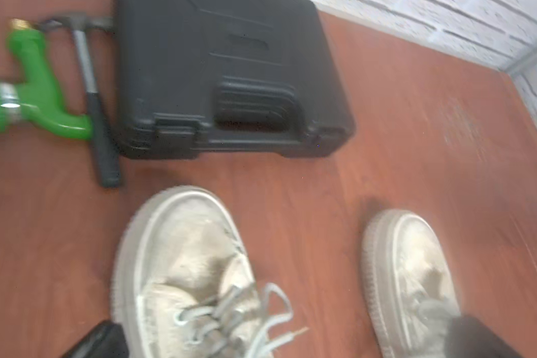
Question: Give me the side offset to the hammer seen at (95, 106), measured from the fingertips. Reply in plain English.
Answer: The arm's lateral step to align the jaws with the hammer seen at (95, 106) is 16.9 centimeters to the left.

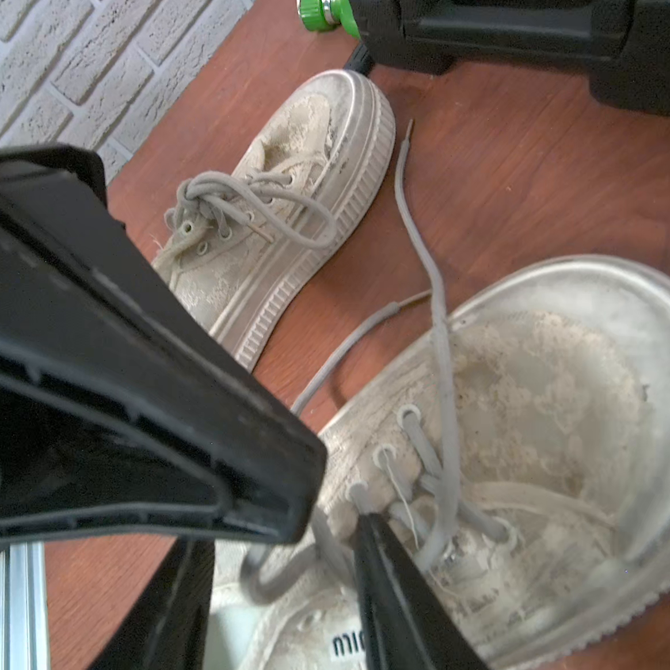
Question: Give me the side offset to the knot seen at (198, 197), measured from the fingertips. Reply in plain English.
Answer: The arm's lateral step to align the jaws with the knot seen at (198, 197) is 5.0 centimeters to the left.

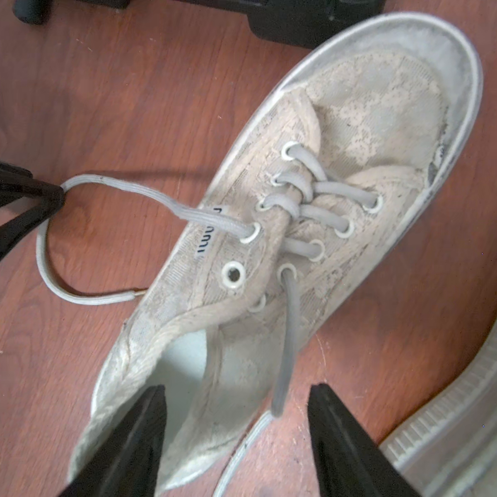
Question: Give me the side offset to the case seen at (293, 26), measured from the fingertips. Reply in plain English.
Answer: The arm's lateral step to align the jaws with the case seen at (293, 26) is 2.8 centimeters to the right.

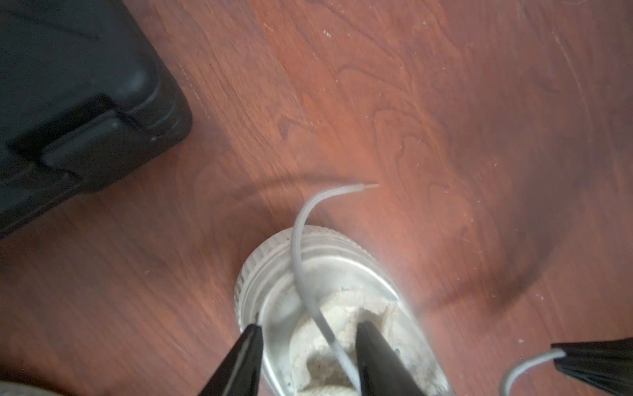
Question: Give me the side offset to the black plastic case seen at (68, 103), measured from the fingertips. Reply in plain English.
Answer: The arm's lateral step to align the jaws with the black plastic case seen at (68, 103) is 8.5 centimeters to the left.

